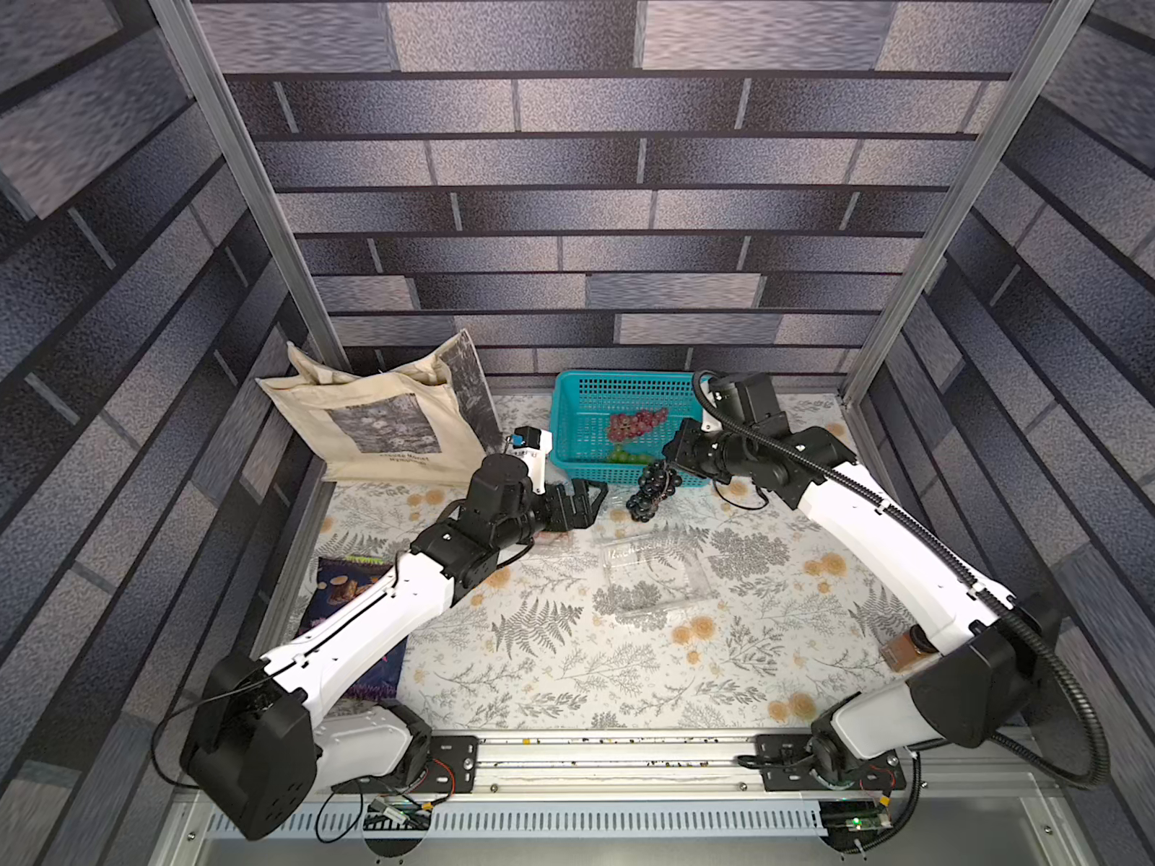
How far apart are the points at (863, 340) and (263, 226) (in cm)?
122.3
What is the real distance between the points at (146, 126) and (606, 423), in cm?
87.6
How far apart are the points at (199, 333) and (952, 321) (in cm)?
124.9
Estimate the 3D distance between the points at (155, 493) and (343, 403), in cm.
28.7
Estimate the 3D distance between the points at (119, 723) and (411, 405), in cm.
56.3
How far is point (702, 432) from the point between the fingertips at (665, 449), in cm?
10.3
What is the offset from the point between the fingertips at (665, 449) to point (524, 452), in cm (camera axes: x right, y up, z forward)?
-20.8, -0.2, -9.1
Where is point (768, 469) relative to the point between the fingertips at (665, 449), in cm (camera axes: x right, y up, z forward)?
6.4, -1.6, -25.2
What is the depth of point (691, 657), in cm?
85.8
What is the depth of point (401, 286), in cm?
105.8
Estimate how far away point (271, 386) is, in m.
0.875
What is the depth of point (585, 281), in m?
1.065
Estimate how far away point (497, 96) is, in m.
0.806
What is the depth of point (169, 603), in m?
0.717
